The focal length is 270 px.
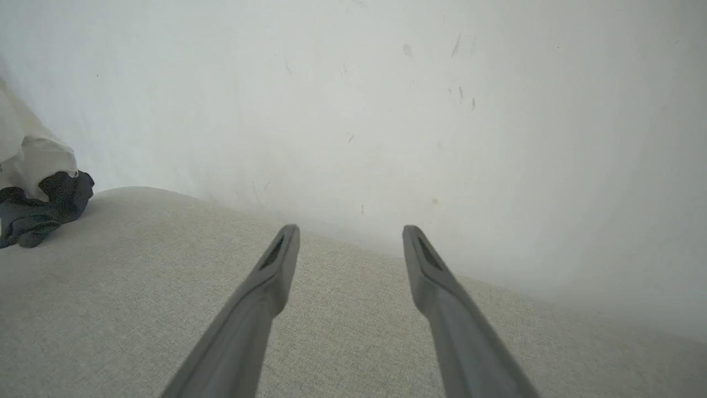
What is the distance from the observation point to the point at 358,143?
0.439 metres

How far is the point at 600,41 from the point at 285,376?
0.431m

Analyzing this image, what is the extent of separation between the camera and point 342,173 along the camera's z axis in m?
0.476

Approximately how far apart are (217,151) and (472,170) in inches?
20.44

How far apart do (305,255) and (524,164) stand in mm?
306

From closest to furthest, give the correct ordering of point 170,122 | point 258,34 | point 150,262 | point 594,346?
point 594,346 < point 150,262 < point 258,34 < point 170,122

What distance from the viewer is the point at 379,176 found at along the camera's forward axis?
0.447 meters

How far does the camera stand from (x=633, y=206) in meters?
0.311

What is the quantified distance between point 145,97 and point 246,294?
765 millimetres

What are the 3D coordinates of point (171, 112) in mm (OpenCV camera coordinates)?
(-412, -197, 611)

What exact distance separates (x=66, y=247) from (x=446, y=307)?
1.539 ft

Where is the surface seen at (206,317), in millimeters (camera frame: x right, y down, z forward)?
(-131, 107, 242)

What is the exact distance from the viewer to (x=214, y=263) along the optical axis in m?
0.315

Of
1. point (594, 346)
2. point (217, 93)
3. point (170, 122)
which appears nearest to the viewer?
point (594, 346)

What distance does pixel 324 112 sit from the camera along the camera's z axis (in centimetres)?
44.2

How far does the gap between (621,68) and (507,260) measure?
273mm

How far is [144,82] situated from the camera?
1.990 ft

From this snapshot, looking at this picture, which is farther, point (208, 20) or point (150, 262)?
point (208, 20)

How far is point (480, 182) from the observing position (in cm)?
37.9

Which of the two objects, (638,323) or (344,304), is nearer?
(344,304)

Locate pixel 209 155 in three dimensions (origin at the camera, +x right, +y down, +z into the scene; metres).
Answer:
(-0.326, -0.099, 0.616)

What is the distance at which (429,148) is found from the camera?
39.2cm

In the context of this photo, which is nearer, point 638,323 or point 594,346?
point 594,346
